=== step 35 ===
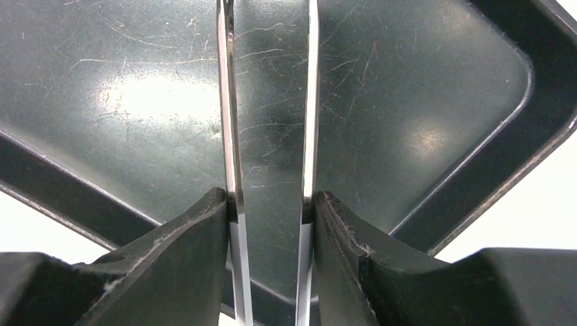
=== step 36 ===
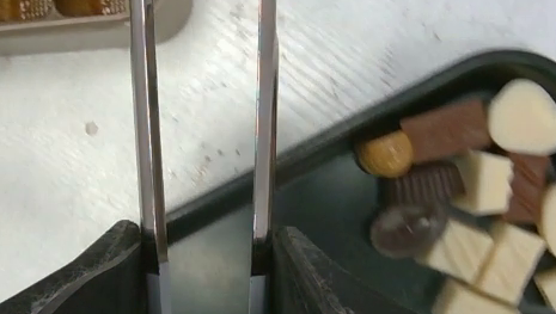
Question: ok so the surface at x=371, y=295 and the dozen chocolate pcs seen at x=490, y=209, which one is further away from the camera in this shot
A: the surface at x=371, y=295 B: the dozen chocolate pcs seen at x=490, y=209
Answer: B

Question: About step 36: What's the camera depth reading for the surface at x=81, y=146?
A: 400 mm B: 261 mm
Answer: B

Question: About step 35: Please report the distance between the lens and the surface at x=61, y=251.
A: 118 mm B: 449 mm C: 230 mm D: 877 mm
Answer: C

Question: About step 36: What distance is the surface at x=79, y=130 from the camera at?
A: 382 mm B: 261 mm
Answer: B

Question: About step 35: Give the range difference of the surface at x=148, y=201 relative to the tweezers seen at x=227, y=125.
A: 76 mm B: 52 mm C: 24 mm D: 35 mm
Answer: A

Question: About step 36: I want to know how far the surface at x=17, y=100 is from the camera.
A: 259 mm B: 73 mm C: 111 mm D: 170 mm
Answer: A

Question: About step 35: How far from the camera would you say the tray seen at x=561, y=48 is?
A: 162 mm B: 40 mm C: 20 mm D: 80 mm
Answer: A

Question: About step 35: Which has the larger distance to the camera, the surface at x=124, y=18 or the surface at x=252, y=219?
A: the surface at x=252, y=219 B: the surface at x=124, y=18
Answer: A

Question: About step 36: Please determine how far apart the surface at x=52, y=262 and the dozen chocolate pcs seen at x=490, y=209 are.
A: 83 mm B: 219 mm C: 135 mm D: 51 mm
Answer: B

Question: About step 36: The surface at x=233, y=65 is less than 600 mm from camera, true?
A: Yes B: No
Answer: A

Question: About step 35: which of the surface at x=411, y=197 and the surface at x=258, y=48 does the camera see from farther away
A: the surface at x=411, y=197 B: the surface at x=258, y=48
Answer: A

